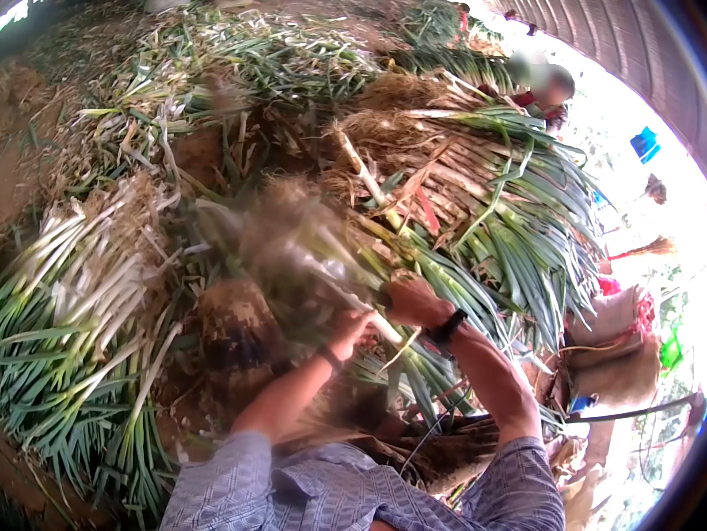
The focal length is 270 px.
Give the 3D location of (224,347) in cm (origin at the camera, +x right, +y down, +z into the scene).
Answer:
(-18.8, 12.4, 35.5)

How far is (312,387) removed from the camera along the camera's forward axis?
1.393 ft

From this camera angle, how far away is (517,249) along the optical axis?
0.629m

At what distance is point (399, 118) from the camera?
0.647 metres

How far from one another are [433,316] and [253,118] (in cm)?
113.1

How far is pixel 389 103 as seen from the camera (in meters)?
0.746

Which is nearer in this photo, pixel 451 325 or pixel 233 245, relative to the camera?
pixel 451 325

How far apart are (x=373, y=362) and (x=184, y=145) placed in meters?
1.135

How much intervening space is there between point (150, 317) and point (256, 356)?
1.720 feet

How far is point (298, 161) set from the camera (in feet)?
3.508

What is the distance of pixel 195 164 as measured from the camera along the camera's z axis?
2.929 feet

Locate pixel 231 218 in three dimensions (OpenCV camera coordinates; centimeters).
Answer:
(-39.5, -15.3, 81.0)

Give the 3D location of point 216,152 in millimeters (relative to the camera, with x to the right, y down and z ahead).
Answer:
(-568, -477, 961)

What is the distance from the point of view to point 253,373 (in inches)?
14.68

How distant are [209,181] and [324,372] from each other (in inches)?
31.82

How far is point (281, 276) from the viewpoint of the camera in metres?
0.805

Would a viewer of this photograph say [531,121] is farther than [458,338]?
Yes

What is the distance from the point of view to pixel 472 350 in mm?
369

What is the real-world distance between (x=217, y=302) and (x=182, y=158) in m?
0.876

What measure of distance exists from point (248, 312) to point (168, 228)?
629 mm
